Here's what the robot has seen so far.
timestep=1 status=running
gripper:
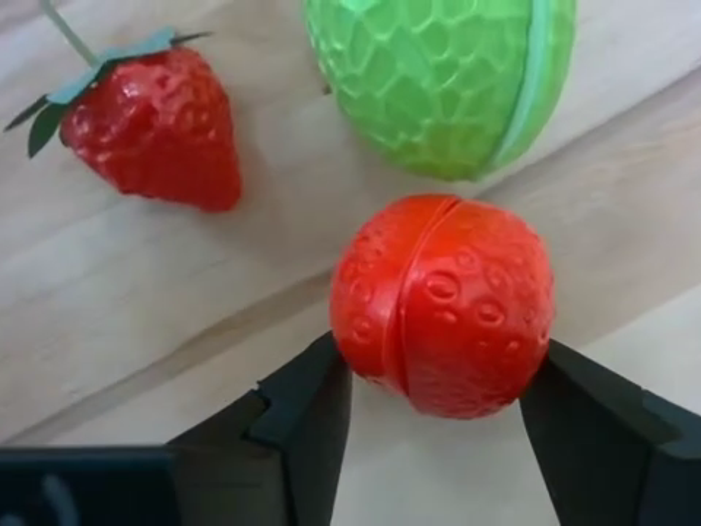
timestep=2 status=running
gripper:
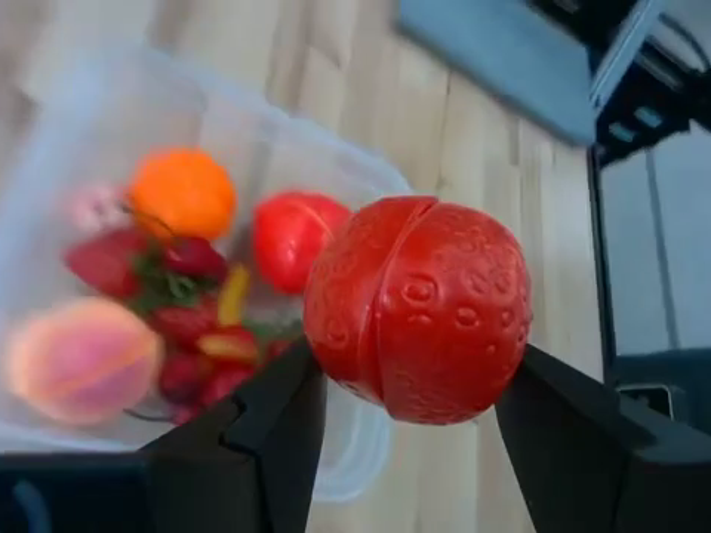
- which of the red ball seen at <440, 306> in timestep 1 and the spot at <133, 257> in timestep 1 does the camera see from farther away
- Probably the spot at <133, 257> in timestep 1.
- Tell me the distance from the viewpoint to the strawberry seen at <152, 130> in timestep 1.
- Its depth is about 8.9 cm.
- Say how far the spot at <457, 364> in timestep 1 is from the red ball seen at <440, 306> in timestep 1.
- Straight line: 1.1 cm.
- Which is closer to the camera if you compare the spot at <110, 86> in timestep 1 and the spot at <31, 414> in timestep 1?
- The spot at <110, 86> in timestep 1.
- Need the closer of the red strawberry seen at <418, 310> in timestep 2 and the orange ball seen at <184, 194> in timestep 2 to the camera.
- I'd say the red strawberry.
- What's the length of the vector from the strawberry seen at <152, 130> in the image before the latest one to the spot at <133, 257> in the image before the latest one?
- Somewhere around 4.1 cm.
